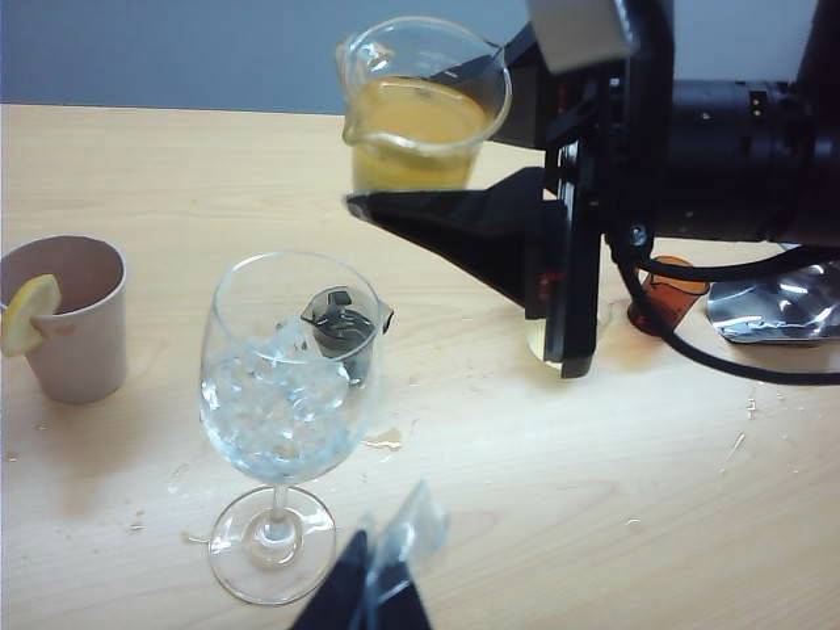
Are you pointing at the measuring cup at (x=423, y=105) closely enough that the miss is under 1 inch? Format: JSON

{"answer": false}

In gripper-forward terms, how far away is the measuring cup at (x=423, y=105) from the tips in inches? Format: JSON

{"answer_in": 6.5}

